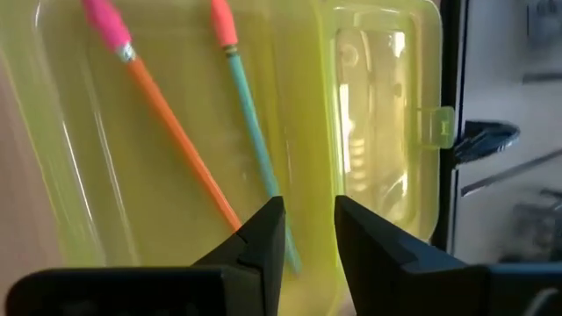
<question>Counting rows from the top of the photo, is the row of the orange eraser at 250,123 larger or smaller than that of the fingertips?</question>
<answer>The row number is smaller for the orange eraser at 250,123.</answer>
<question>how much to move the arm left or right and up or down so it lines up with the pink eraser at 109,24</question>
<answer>Before approaching the pink eraser at 109,24, the arm must first move 3.5 inches to the left and 2.7 inches up.</answer>
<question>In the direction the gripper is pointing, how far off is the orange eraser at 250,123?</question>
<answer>For the fingertips to be even with the orange eraser at 250,123, the arm must advance 3.2 inches.</answer>
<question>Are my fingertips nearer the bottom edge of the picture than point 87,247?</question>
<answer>No.</answer>
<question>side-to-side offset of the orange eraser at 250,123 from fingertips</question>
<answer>The lateral move that lines the hand up with the orange eraser at 250,123 is 1.3 inches to the left.</answer>
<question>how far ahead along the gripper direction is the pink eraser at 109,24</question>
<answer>Only counting the approach direction, the pink eraser at 109,24 is forward of the fingertip plane by 1.6 inches.</answer>
